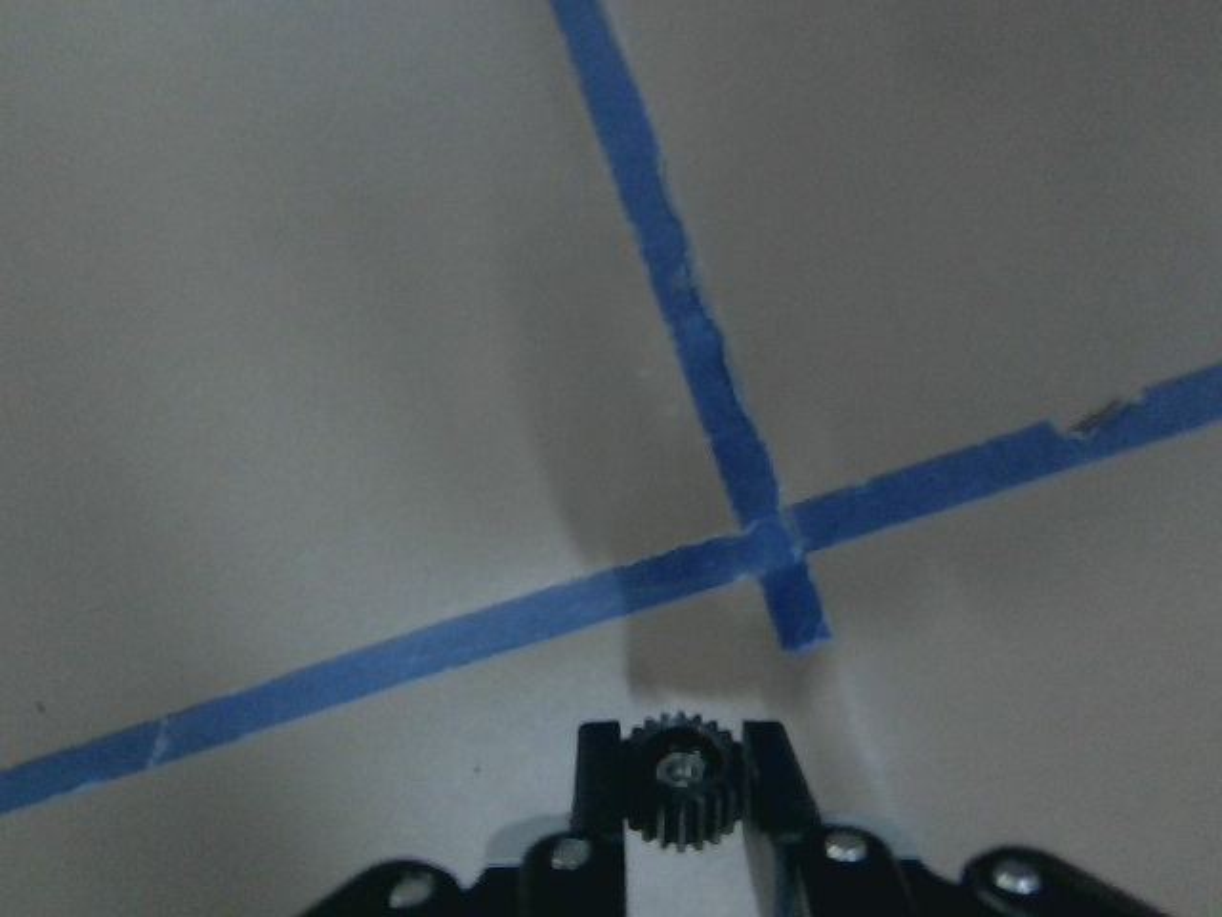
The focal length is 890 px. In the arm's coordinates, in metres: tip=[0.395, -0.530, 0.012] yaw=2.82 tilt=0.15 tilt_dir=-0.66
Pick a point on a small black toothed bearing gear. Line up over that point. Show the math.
Small black toothed bearing gear: pixel (684, 763)
Spot straight below the gripper: (680, 778)
Gap right in the picture ≈ 0.001 m
Gap up in the picture ≈ 0.006 m
Picture right, in the arm's axes = (cos(yaw), sin(yaw)) = (cos(2.82), sin(2.82)) = (-0.949, 0.316)
Picture up, in the arm's axes = (-sin(yaw), cos(yaw)) = (-0.316, -0.949)
Move = gap right · picture right + gap up · picture up = 0.001 · (-0.949, 0.316) + 0.006 · (-0.316, -0.949) = (-0.003, -0.005) m
Target = tip + move = (0.395, -0.530) + (-0.003, -0.005) = (0.392, -0.535) m
Distance to move = √((-0.003)² + (-0.005)²) = 0.006 m
Lined up before moving (within 0.02 m)? 0.006 < 0.02, so yes
